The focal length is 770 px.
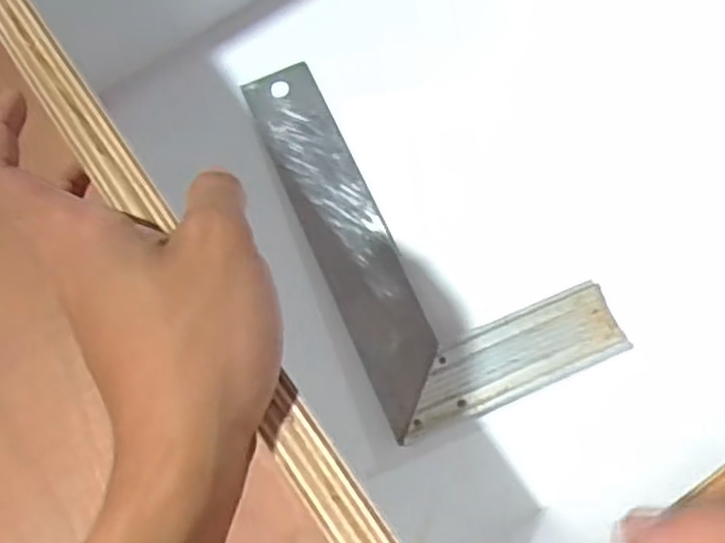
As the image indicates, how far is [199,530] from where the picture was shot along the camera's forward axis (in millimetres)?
242

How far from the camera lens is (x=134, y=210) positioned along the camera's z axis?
0.298 meters

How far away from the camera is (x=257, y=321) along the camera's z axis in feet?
0.858

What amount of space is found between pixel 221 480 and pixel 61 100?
170 mm

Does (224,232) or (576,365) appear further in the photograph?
(576,365)

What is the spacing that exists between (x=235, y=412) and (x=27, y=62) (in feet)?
0.585

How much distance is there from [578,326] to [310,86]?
227mm

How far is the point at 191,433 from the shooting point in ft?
0.793

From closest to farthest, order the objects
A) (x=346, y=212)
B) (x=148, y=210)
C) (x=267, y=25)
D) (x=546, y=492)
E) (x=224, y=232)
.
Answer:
1. (x=224, y=232)
2. (x=148, y=210)
3. (x=546, y=492)
4. (x=346, y=212)
5. (x=267, y=25)

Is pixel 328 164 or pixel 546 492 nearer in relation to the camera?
pixel 546 492

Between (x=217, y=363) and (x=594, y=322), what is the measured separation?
0.264 metres

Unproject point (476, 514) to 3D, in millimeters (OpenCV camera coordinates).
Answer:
(61, 132, 419)

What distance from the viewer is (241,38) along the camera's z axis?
534 millimetres

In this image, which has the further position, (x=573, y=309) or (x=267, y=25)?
(x=267, y=25)

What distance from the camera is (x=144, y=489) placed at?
9.21 inches

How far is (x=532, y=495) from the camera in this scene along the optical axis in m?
0.422

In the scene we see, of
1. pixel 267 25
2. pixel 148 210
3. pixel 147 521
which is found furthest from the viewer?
pixel 267 25

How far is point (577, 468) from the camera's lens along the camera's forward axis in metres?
0.433

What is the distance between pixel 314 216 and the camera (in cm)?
47.1

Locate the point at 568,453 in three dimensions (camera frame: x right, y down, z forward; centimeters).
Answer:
(11.8, 10.4, 44.6)

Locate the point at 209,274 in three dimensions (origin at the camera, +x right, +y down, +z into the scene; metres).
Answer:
(-0.051, 0.001, 0.257)

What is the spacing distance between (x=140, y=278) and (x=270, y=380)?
0.182 ft

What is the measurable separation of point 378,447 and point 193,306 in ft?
0.701
